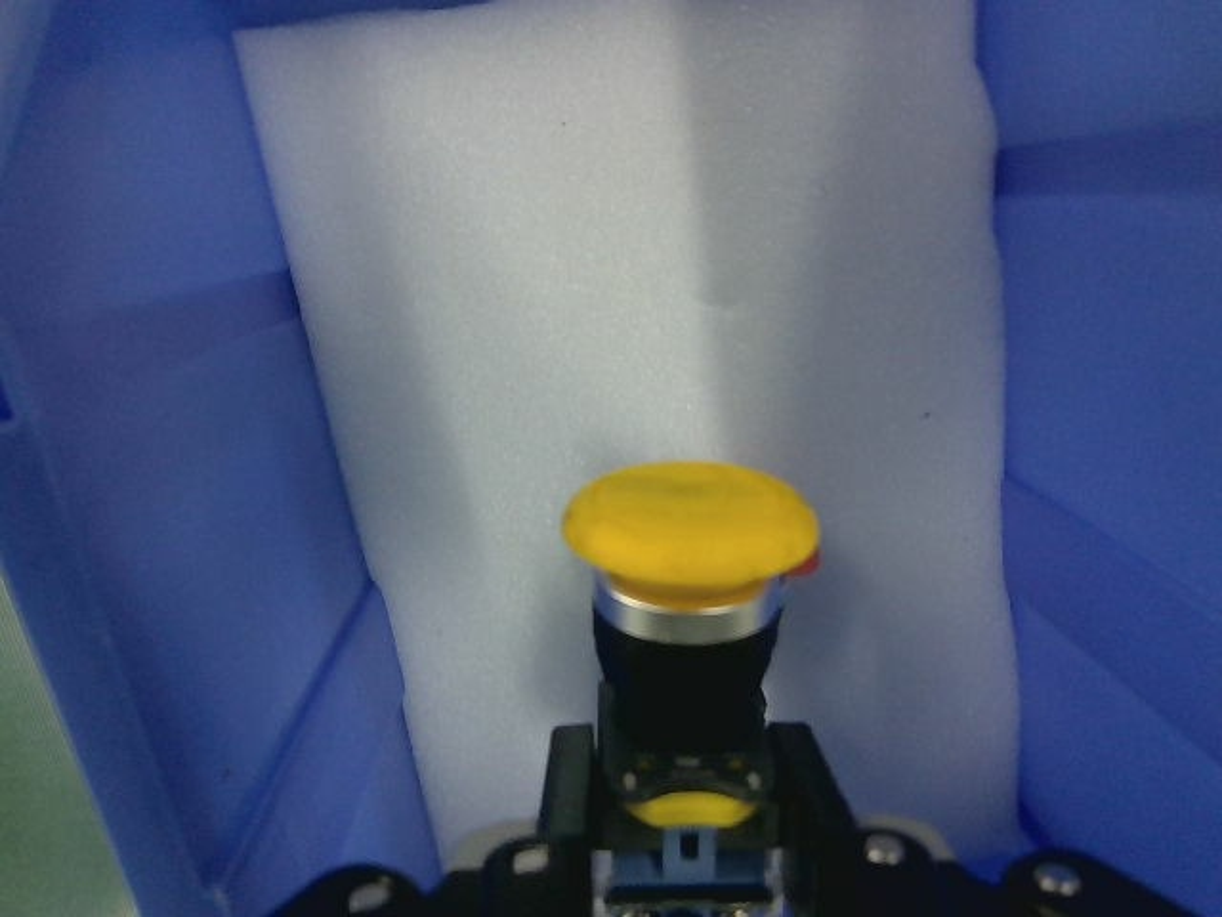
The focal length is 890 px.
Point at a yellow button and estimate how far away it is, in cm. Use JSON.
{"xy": [684, 533], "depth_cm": 13.9}
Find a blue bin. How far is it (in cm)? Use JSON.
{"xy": [201, 606], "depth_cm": 15.0}
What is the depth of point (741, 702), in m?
0.140
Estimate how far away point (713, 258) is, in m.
0.221
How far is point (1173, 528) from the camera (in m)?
0.176
